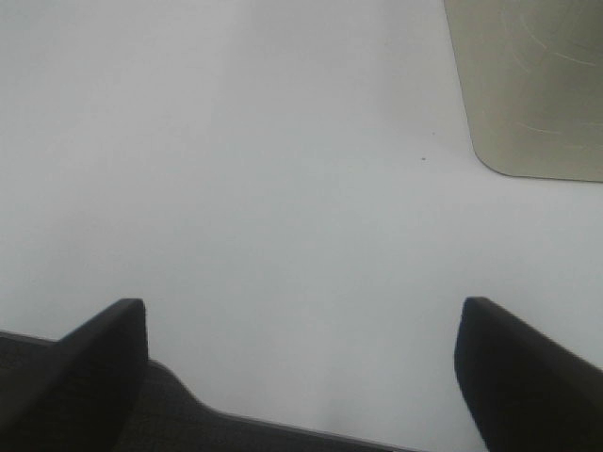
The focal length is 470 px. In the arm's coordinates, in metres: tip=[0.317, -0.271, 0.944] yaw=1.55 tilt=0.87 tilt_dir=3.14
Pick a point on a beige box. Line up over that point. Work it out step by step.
Beige box: pixel (537, 85)
Going straight down, the gripper lands at: (300, 418)
Error right in the picture ≈ 0.167 m
Error up in the picture ≈ 0.208 m
Picture right, in the arm's axes = (cos(yaw), sin(yaw)) = (cos(1.55), sin(1.55)) = (0.021, 1.000)
Picture up, in the arm's axes = (-sin(yaw), cos(yaw)) = (-1.000, 0.021)
Move = error right × picture right + error up × picture up = 0.167 × (0.021, 1.000) + 0.208 × (-1.000, 0.021) = (-0.204, 0.171) m
Target = tip + move = (0.317, -0.271) + (-0.204, 0.171) = (0.113, -0.100) m
Length of the move = √((-0.204)² + 0.171²) = 0.266 m
Lined up to begin with (within 0.02 m)? 0.266 ≥ 0.02, so no
